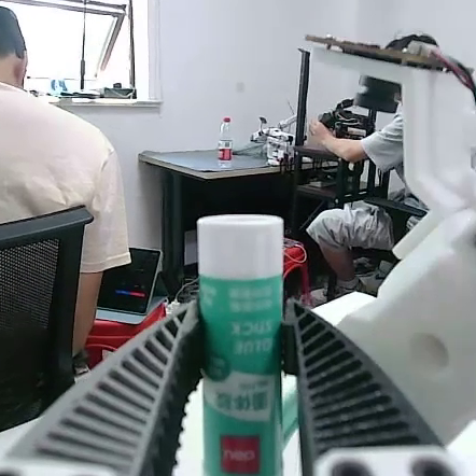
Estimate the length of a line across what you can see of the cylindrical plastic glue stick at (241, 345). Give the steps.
Real size ≈ 1.8 cm
Endpoints: (203, 345), (280, 345)
Apparent size = 280 - 203 = 77 px
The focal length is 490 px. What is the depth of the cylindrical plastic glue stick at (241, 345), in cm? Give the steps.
Distance = focal length · real size / apparent size = 490 · 1.8 / 77 = 11.5 cm
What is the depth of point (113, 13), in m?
2.15
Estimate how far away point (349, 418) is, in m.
0.08
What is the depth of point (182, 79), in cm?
235.2
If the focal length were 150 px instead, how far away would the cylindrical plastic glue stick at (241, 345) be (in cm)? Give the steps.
Distance = focal length · real size / apparent size = 150 · 1.8 / 77 = 3.5 cm
